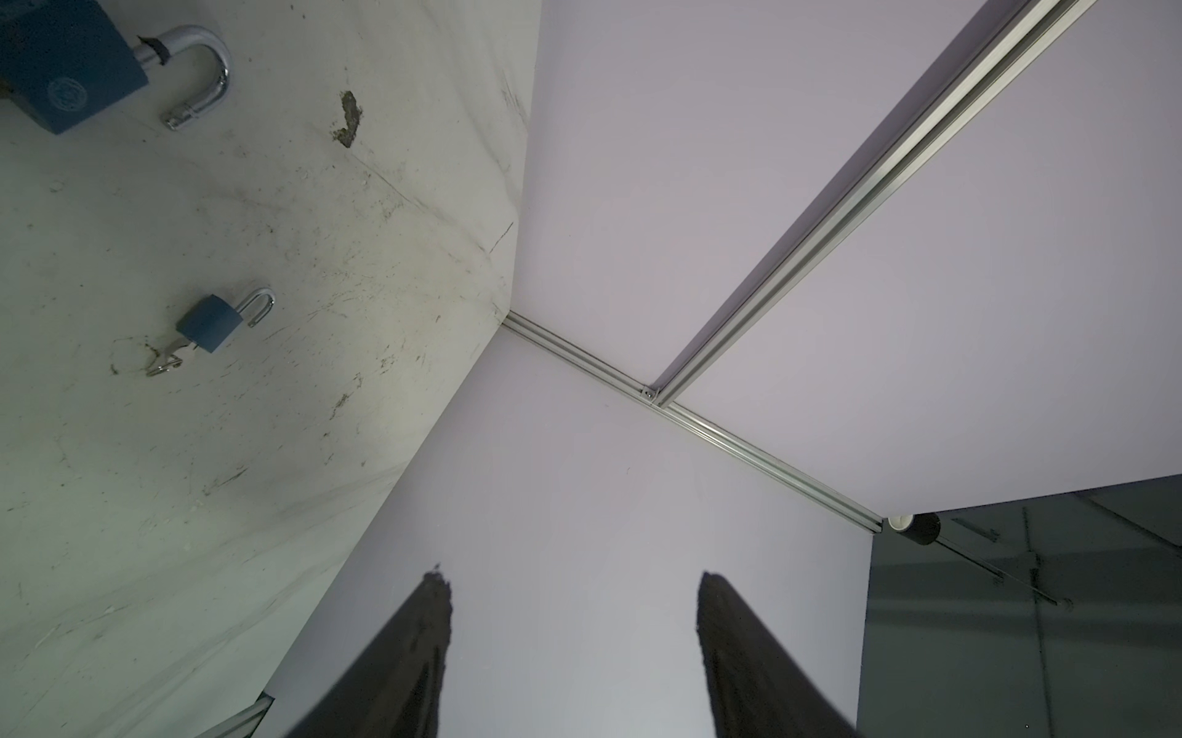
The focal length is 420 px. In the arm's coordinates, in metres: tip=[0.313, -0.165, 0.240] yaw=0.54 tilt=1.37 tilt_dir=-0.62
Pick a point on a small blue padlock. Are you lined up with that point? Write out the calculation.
Small blue padlock: at (211, 318)
Spot straight below the gripper: left of the picture
Error right in the picture ≈ -0.026 m, after correcting for the viewing angle (in raw pixels, the point is right of the landing spot)
Error up in the picture ≈ -0.136 m
Picture right, in the arm's axes = (cos(yaw), sin(yaw)) = (cos(0.54), sin(0.54)) = (0.858, 0.514)
Picture up, in the arm's axes = (-sin(yaw), cos(yaw)) = (-0.514, 0.858)
Move = error right · picture right + error up · picture up = -0.026 · (0.858, 0.514) + (-0.136) · (-0.514, 0.858) = (0.048, -0.130) m
Target = tip + move = (0.313, -0.165) + (0.048, -0.130) = (0.361, -0.295) m
Length of the move = √(0.048² + (-0.130)²) = 0.139 m
Lined up (within 0.02 m)? 0.139 ≥ 0.02, so no
